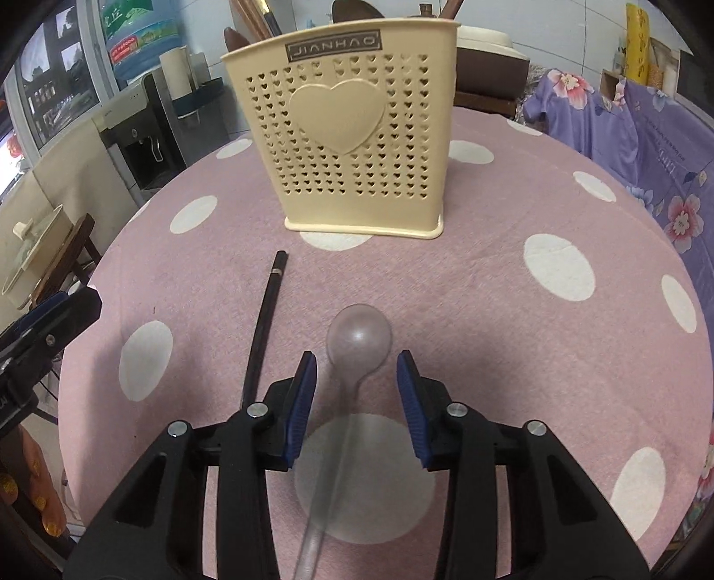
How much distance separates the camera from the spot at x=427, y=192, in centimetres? 17.4 cm from the camera.
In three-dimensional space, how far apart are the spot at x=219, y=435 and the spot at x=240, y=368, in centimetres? That's roughly 9.4 cm.
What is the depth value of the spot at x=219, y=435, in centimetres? It's 6.6 cm away.
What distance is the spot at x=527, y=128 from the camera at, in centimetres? The depth is 35.6 cm.
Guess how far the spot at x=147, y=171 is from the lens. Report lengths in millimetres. Around 735 mm.
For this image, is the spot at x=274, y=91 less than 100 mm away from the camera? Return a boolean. False
